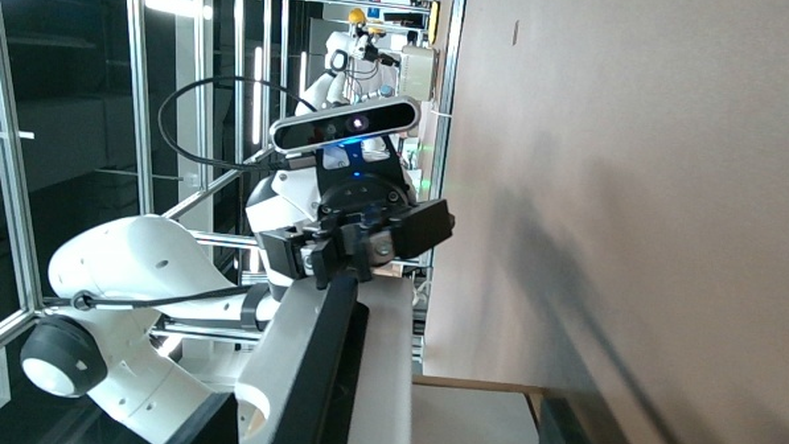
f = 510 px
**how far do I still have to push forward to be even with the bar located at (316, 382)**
0.040 metres

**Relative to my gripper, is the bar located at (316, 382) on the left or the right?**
Left

